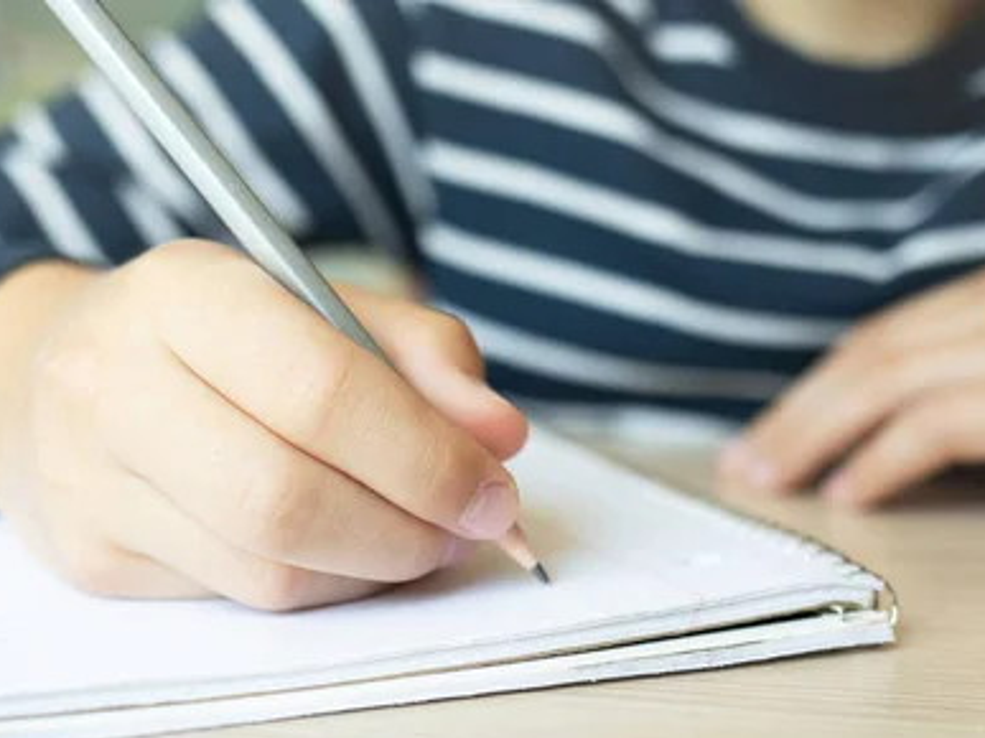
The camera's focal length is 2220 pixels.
What's the range from the camera to the white paper page seen at (433, 688)? In cm, please. -> 34.5 centimetres.
